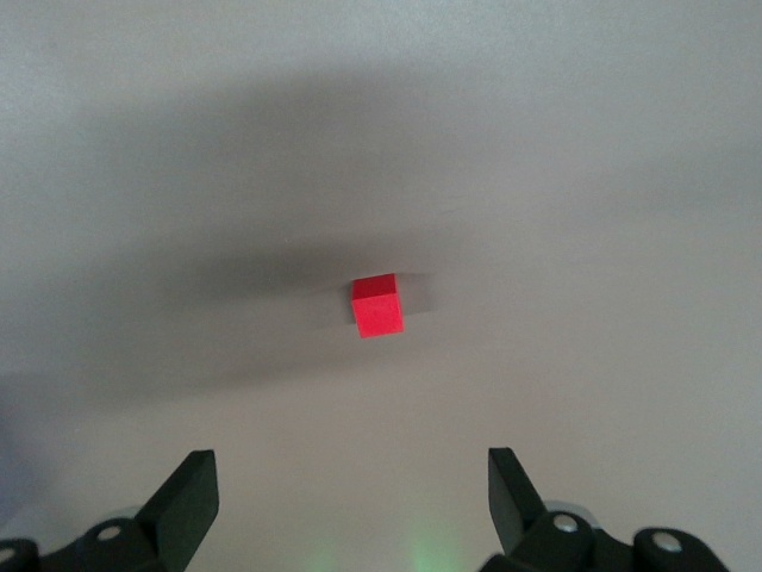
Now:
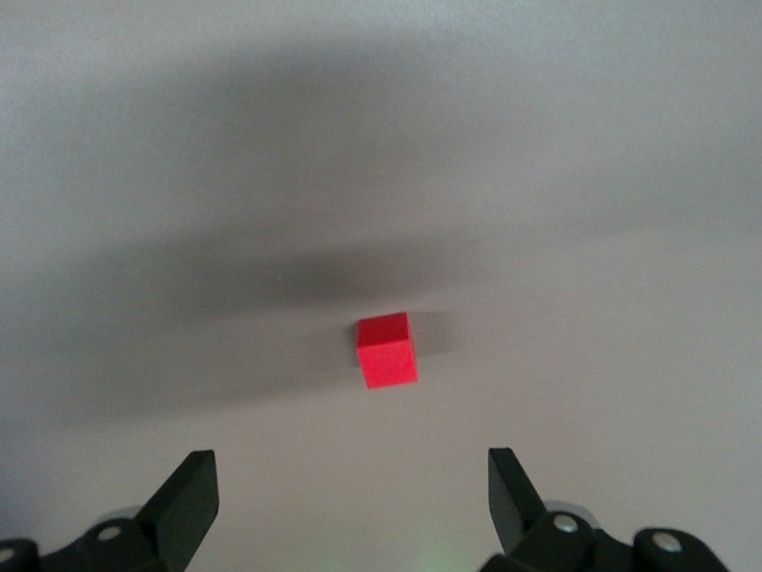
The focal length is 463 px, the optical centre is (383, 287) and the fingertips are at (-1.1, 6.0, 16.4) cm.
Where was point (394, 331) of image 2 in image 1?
[384, 287]
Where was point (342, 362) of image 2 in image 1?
[338, 319]
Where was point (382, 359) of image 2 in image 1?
[373, 310]
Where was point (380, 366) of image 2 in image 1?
[371, 316]
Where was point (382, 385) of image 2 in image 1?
[373, 334]
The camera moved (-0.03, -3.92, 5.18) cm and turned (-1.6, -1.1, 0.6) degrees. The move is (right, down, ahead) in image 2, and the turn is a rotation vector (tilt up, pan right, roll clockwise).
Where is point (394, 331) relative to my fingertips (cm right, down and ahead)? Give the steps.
Same point in image 1: (384, 287)
Lens distortion: small
Without the rotation = (384, 287) rotated by (1.6, 1.1, -0.6) degrees = (393, 274)
Disparity in y = 274 − 331 = -57 px
Pixels from centre = 274 − 287 = -13 px
Depth = (focal length × move down − pixels from centre × move ahead) ÷ disparity = (463 × (-3.92) − (-13) × 5.18) ÷ (-57) = (-1814.96 − (-67.34)) ÷ (-57) = -1747.62 ÷ (-57) = 30.7 cm
Right of the camera = (x − centre x) × depth ÷ focal length = (394 − 383) × 30.7 ÷ 463 = 0.7 cm
Down from the camera = (y − centre y) × depth ÷ focal length = (331 − 287) × 30.7 ÷ 463 = 2.9 cm
From the fingertips = (right, down, depth) − fingertips = (0.7, 2.9, 30.7) − (-1.1, 6.0, 16.4) = (1.8, -3.1, 14.3) cm
Would the fingertips close on that exact spot? no
